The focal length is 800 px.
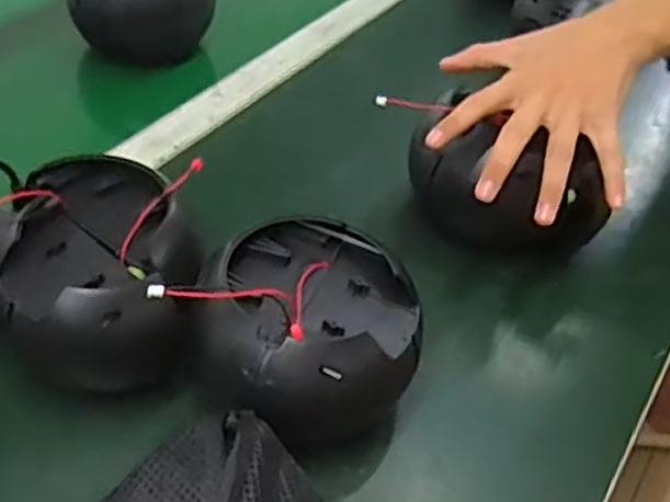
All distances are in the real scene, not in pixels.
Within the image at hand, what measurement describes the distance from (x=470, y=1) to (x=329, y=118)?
1.025 ft

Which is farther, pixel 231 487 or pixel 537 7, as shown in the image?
pixel 537 7

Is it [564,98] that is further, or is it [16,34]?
[16,34]

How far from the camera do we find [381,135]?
2.306 feet

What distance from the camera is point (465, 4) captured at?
2.987 feet

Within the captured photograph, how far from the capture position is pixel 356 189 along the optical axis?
2.138ft

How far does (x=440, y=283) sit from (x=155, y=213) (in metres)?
0.210

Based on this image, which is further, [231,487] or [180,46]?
[180,46]

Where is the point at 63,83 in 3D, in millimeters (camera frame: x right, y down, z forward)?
(-270, -166, 785)

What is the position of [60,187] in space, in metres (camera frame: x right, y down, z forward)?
(-0.171, -0.039, 0.494)

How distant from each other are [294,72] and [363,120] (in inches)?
3.48

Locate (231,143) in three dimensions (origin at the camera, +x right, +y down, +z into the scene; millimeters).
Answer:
(-86, -90, 664)

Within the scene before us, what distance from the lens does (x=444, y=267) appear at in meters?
0.571

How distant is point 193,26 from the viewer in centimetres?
73.4

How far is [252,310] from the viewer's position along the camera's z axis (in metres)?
0.441

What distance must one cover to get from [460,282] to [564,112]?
5.36 inches

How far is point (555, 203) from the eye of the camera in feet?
1.729

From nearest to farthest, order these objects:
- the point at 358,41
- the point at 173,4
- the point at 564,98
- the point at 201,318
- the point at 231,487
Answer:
the point at 231,487 → the point at 201,318 → the point at 564,98 → the point at 173,4 → the point at 358,41

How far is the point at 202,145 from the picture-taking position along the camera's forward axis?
656 mm

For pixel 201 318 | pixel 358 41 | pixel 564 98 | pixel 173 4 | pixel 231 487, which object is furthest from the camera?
pixel 358 41

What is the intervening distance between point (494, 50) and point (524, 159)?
4.30 inches

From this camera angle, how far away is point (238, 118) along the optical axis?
0.693 m

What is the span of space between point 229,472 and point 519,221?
11.28 inches
